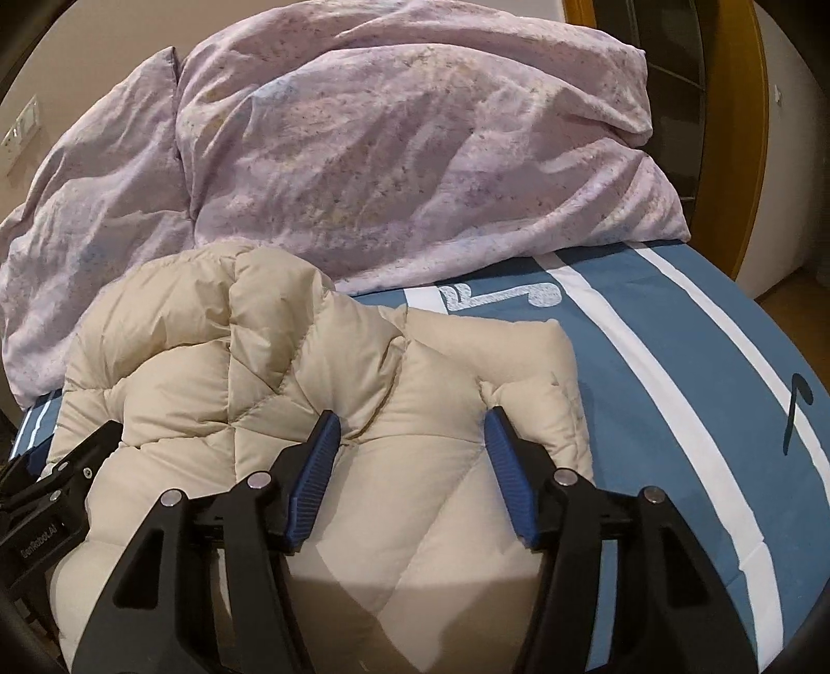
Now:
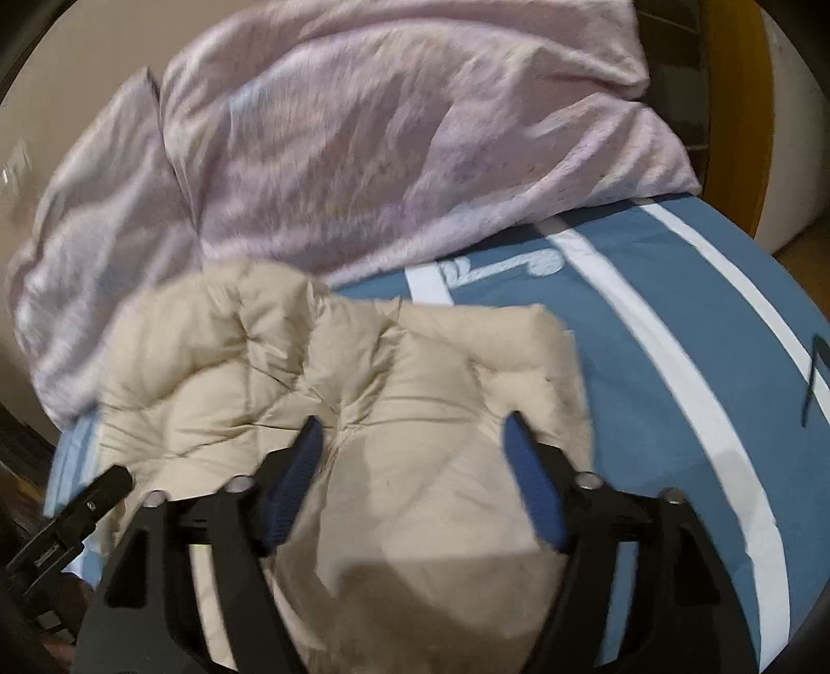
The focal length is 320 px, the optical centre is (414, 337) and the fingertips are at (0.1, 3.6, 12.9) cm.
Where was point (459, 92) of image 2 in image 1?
[483, 120]
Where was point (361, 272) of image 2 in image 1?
[359, 287]
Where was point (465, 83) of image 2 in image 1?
[490, 112]
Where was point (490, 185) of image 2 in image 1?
[499, 215]
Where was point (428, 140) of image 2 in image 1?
[446, 162]
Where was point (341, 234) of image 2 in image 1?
[345, 244]
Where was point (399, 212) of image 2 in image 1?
[406, 230]
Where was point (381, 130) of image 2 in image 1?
[402, 145]
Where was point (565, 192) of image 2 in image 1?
[568, 229]
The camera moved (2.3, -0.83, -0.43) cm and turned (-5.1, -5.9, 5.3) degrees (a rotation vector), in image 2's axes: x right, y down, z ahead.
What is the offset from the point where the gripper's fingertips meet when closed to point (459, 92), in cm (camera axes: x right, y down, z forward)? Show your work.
Same point in image 1: (483, 120)
Lens distortion: large, but it has little effect on this depth
Corrected for the turn = (483, 120) rotated by (5.1, 5.9, -5.3) degrees = (501, 61)
Parallax in x = 501 - 459 = 42 px
Pixels from centre = 501 - 414 = 87 px
Depth = (focal length * move right - pixels from centre * move ahead) / parallax = (320 * 2.3 - 87 * (-0.43)) / 42 = (736 - (-37.41)) / 42 = 773.41 / 42 = 18.4 cm
Right of the camera ~ 3.4 cm
Down from the camera ~ -18.1 cm
From the fingertips = (right, down, depth) - fingertips = (3.4, -18.1, 18.4) - (0.1, 3.6, 12.9) = (3.3, -21.7, 5.5) cm
Is that point where the fingertips would close? no
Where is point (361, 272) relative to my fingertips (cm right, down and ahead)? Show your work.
Same point in image 1: (359, 287)
Lens distortion: small
Corrected for the turn = (359, 287) rotated by (5.1, 5.9, -5.3) degrees = (386, 262)
Parallax in x = 386 - 361 = 25 px
Pixels from centre = 386 - 414 = -28 px
Depth = (focal length * move right - pixels from centre * move ahead) / parallax = (320 * 2.3 - (-28) * (-0.43)) / 25 = (736 - 12.04) / 25 = 723.96 / 25 = 29.0 cm
Right of the camera = (x - centre x) * depth / focal length = (361 - 414) * 29.0 / 320 = -4.8 cm
Down from the camera = (y - centre y) * depth / focal length = (272 - 337) * 29.0 / 320 = -5.9 cm
From the fingertips = (right, down, depth) - fingertips = (-4.8, -5.9, 29.0) - (0.1, 3.6, 12.9) = (-4.9, -9.5, 16.1) cm
Is that point where the fingertips would close? no
